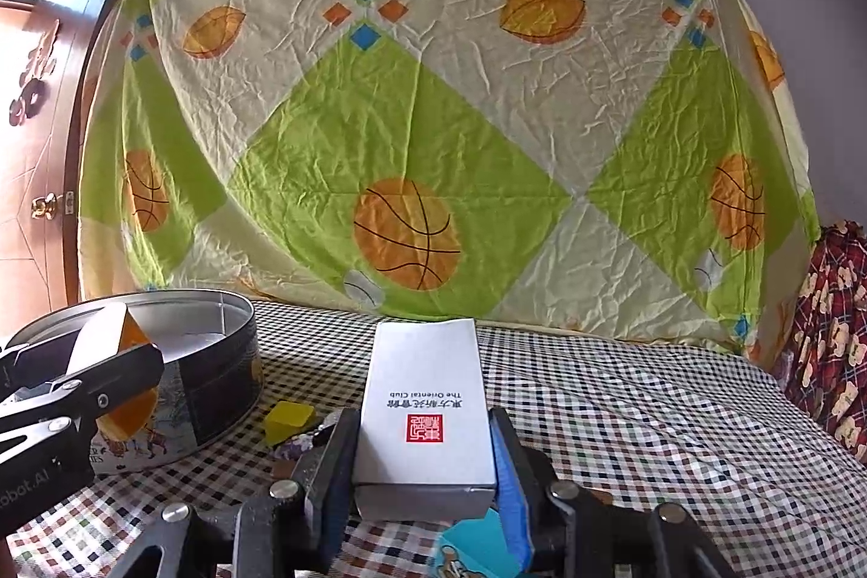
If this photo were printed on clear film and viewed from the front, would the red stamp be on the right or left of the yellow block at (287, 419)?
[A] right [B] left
[A]
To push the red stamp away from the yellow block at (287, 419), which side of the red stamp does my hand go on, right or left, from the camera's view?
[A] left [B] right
[A]
